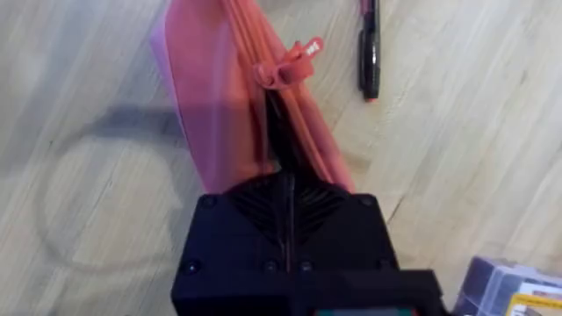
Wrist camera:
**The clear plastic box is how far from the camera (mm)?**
301 millimetres

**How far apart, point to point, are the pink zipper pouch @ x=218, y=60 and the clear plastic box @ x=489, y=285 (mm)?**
317 millimetres

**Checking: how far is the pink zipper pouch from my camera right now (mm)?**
153 millimetres

